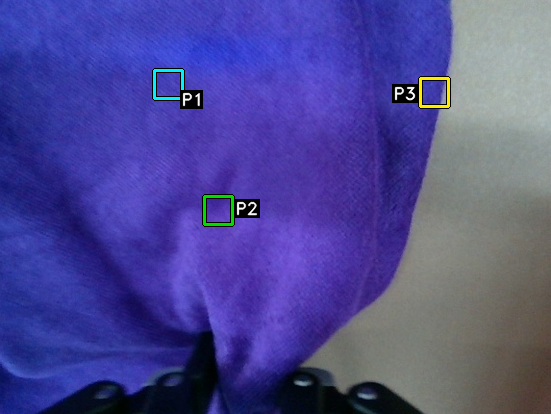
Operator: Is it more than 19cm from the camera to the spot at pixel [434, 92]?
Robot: no
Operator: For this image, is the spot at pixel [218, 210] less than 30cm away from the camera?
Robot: yes
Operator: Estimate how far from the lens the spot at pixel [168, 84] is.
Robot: 12.3cm
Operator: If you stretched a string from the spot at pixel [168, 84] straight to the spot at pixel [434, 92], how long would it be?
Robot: 8.6cm
